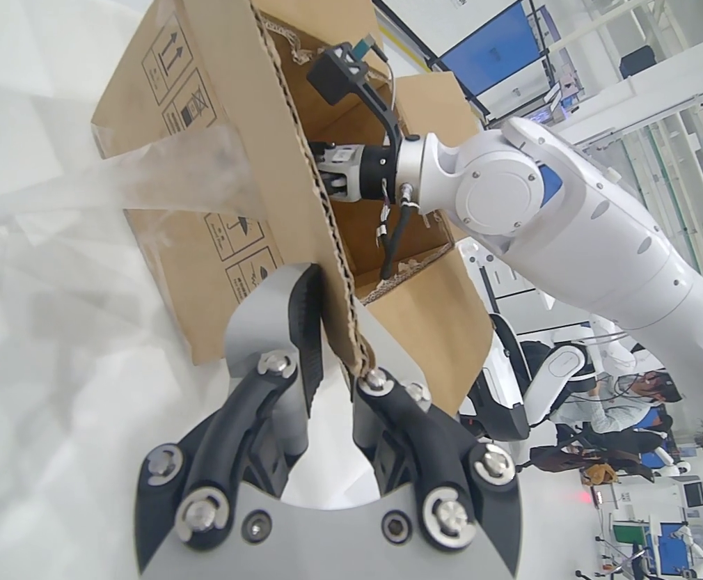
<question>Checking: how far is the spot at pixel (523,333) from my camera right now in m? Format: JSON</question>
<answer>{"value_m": 2.91}</answer>
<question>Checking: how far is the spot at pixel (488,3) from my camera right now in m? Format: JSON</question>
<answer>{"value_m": 3.06}</answer>
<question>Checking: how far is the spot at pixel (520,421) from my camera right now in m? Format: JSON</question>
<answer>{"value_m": 1.78}</answer>
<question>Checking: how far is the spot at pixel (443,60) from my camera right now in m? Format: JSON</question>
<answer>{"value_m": 3.72}</answer>
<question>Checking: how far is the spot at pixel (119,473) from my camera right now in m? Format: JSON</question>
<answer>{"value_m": 0.23}</answer>
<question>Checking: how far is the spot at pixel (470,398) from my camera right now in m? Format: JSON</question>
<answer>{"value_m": 1.86}</answer>
